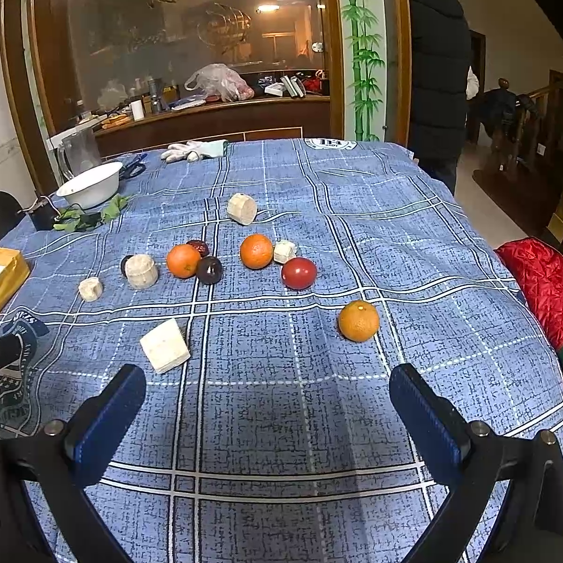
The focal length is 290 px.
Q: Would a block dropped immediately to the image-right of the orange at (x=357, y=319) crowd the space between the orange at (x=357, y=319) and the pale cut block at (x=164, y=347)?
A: No.
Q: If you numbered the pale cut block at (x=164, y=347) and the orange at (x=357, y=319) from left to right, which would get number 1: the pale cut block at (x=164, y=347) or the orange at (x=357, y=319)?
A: The pale cut block.
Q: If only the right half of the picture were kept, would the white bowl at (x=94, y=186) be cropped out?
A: Yes.
